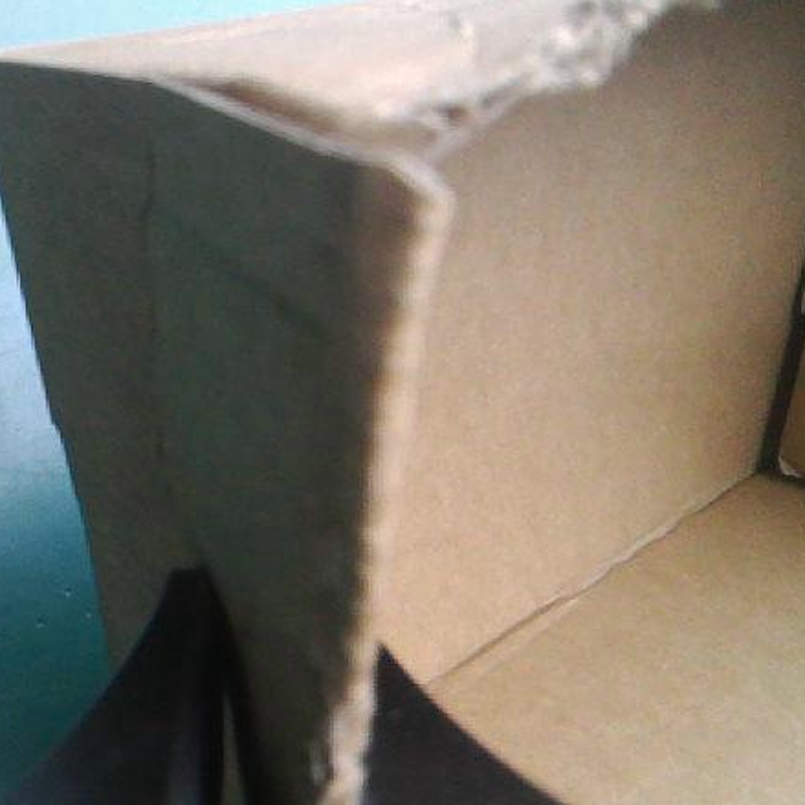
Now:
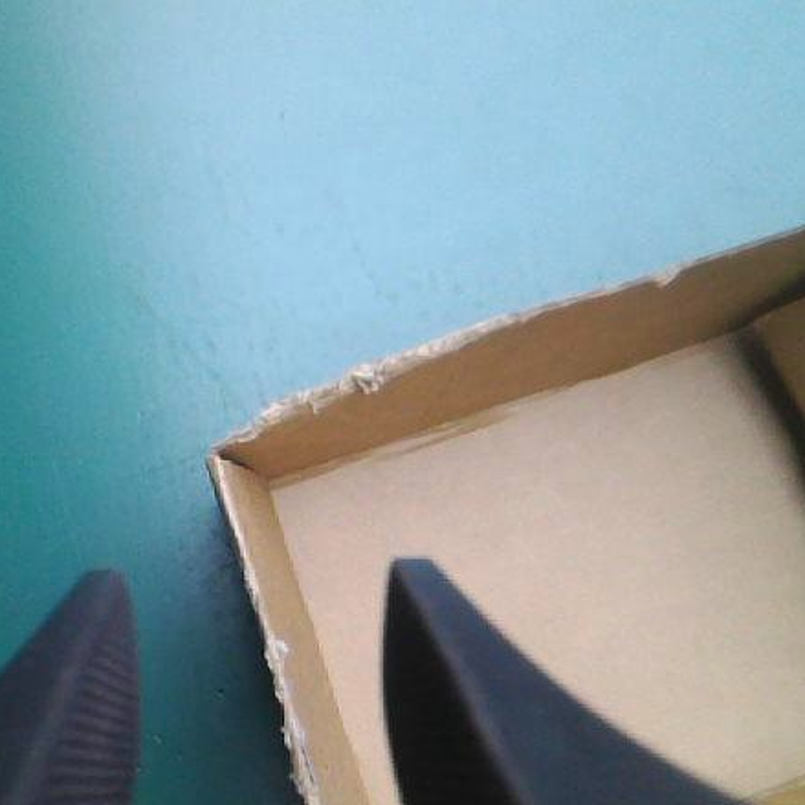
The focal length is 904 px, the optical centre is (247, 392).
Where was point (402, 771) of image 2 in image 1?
on the gripper
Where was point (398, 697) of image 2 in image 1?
on the gripper
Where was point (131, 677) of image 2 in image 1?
on the gripper
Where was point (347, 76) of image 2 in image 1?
out of view
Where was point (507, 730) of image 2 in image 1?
on the gripper
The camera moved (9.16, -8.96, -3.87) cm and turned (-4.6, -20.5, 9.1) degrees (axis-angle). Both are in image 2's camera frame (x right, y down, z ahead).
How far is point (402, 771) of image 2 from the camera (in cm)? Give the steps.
Same point in image 1: it moves with the camera, so can't triangulate
Depth by eye ~ 10.8 cm
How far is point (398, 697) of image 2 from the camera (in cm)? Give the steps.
Same point in image 1: it moves with the camera, so can't triangulate
Depth by eye ~ 10.8 cm
